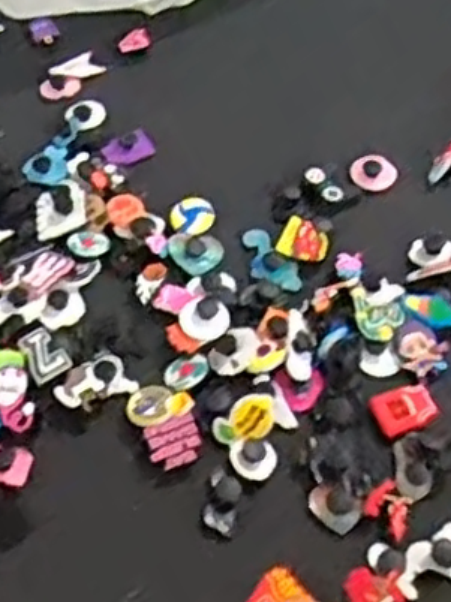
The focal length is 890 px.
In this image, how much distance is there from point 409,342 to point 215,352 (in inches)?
3.83

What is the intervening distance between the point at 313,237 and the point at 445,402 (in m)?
0.115

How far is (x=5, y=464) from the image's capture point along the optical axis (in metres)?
0.420

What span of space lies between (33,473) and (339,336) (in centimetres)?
15.6

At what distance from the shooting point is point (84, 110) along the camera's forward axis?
0.555 meters

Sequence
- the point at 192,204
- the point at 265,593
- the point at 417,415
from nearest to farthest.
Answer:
the point at 265,593
the point at 417,415
the point at 192,204

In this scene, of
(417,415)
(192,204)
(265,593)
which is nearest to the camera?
(265,593)

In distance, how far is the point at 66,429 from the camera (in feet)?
1.411

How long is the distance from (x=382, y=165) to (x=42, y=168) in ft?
0.661

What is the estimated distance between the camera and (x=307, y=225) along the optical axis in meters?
0.493

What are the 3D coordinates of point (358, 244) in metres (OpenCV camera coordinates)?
(0.073, -0.031, 0.482)

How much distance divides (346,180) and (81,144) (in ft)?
0.534

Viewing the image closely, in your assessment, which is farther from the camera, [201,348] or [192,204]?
[192,204]

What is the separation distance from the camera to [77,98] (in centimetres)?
57.0

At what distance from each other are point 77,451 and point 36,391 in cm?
3.5

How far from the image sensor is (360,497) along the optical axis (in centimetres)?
40.2

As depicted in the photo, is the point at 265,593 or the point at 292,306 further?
the point at 292,306

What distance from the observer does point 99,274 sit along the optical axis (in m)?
0.483

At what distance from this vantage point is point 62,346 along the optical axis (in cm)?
45.2

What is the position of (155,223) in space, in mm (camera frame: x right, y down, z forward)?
(-39, -44, 498)

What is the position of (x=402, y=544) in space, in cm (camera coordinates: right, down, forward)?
(7.6, 10.3, 39.2)

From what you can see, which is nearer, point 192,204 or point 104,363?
point 104,363

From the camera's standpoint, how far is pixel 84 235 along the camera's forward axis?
1.621ft
